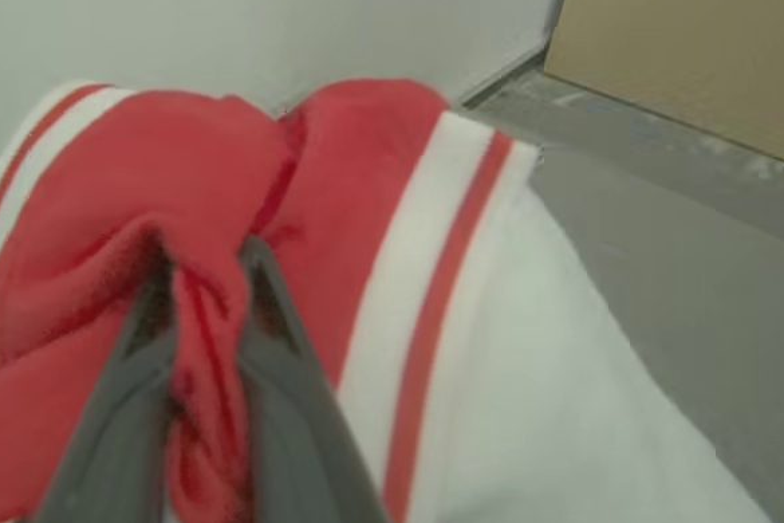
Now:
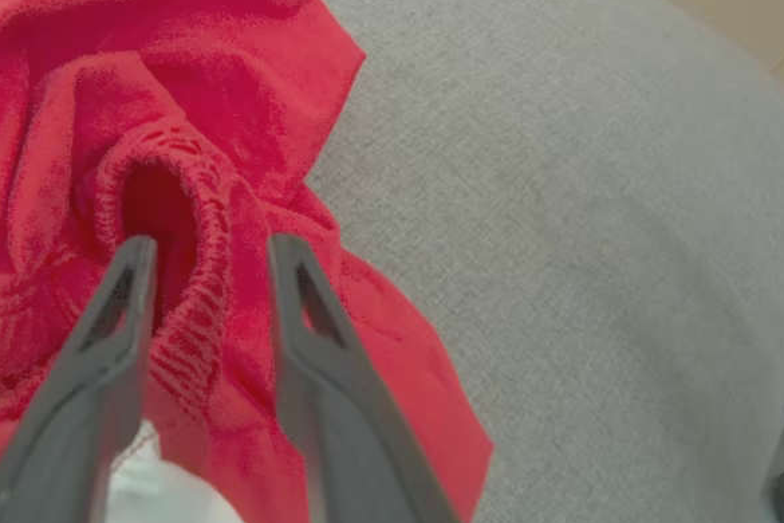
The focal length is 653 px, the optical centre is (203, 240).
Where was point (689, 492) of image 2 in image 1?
out of view
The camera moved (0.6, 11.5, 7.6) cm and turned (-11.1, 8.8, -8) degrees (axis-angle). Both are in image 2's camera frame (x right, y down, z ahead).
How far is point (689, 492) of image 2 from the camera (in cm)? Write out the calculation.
In image 1: out of view, so can't triangulate
Depth by eye ≈ 21.2 cm
